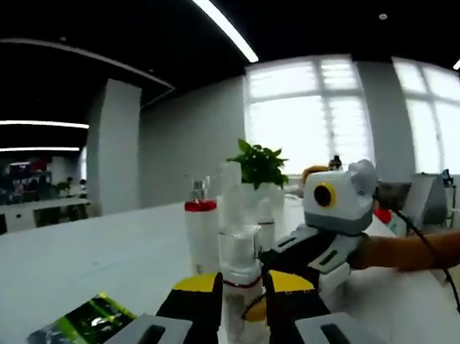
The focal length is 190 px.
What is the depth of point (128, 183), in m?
2.419
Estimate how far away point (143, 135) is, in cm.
349.1
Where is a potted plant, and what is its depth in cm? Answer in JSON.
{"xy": [263, 180], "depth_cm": 94.5}
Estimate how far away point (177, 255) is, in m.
0.363
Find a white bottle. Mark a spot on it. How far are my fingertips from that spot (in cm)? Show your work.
Where the fingertips would meet: at (235, 258), depth ≈ 12.4 cm
White bottle: at (201, 209), depth ≈ 23.4 cm
Forward = object depth - fingertip depth = 23.4 - 12.4 = 11.0 cm
Right of the fingertips ≈ -4.6 cm
Down from the fingertips ≈ -2.3 cm
Distance = √(forward² + right² + down²) = √(11.0² + (-4.6)² + (-2.3)²) = 12.1 cm
